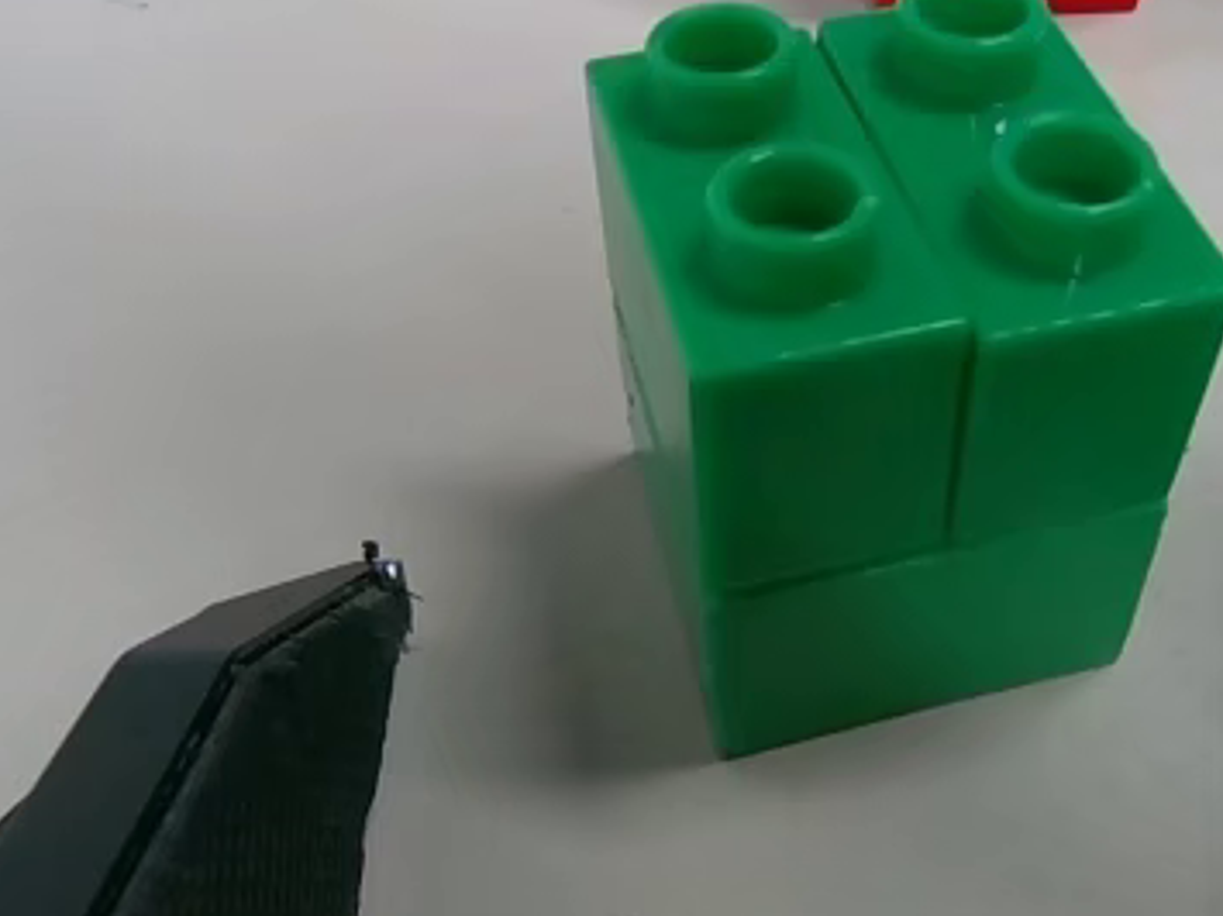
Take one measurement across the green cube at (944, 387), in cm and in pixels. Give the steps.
Actual size ~ 4.7 cm
Edges: (858, 13), (1013, 685)
Size in pixels = sqrt((1013 - 858)**2 + (685 - 13)**2) = 690 px
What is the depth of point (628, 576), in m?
0.10
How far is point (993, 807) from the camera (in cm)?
9.2
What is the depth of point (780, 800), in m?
0.09
